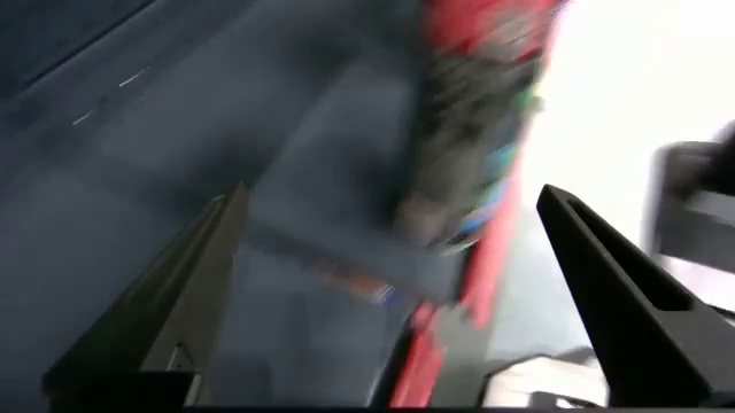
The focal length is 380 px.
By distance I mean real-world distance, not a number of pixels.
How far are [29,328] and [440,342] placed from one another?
0.240 metres

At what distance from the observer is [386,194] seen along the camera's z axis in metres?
0.274

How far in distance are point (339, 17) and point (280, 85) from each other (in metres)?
0.127

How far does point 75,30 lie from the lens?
10.89 inches

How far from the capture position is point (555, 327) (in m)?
1.118

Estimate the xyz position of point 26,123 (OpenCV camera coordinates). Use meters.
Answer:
(-0.236, -0.065, 0.266)

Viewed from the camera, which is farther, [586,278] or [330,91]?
[330,91]

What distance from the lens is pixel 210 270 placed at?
3.76 inches

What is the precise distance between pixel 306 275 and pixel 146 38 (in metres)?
0.258

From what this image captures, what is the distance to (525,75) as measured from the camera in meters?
0.153

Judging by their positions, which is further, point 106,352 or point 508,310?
point 508,310

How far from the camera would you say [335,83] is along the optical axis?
1.130ft

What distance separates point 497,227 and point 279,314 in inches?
6.57

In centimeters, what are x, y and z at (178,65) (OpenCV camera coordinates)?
(-17.6, -14.1, 35.6)

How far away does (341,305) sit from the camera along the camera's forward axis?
22.8cm

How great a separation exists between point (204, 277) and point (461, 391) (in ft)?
3.514

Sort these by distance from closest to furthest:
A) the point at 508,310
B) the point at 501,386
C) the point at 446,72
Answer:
the point at 446,72, the point at 501,386, the point at 508,310

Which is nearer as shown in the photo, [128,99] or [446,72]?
[446,72]

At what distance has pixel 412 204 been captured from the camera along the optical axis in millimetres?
230

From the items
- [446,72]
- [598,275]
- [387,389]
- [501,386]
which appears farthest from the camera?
[501,386]

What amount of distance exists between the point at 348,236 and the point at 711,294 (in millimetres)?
434

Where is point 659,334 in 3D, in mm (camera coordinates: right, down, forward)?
(58, 24, 76)

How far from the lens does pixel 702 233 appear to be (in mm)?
467
